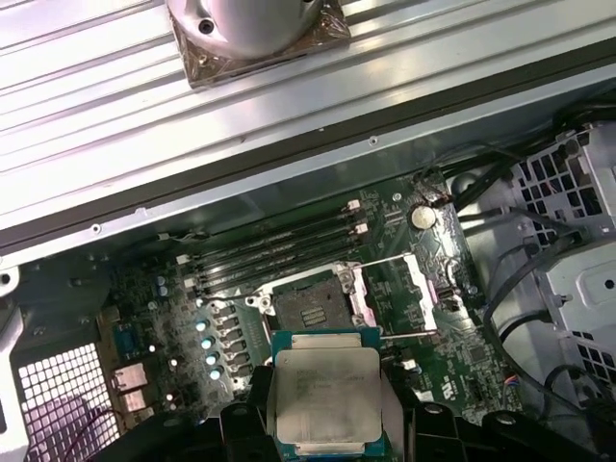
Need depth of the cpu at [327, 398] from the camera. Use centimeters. Roughly 15.3 cm.
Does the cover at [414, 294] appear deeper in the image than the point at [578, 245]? yes
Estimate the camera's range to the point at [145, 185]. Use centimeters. About 18.0 cm.
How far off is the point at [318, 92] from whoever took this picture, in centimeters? Maybe 36.2 cm.
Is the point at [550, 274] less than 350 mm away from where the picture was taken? yes
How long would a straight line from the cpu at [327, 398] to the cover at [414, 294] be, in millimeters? approx 187 mm
